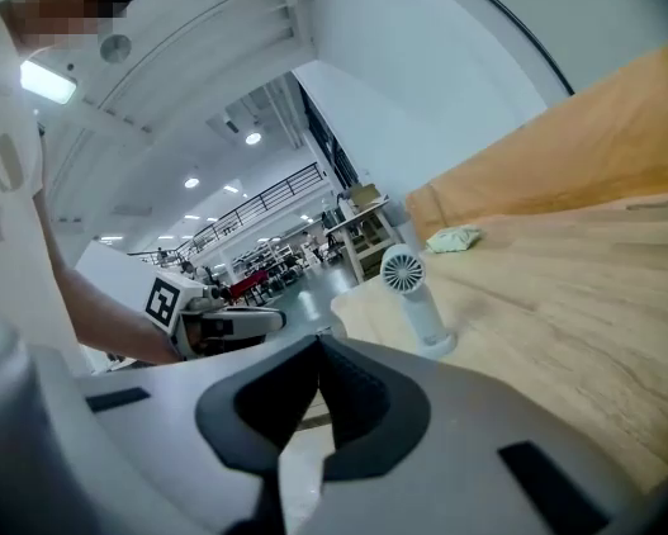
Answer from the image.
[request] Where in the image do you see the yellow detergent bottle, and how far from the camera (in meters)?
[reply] This image doesn't seem to have a yellow detergent bottle in it.
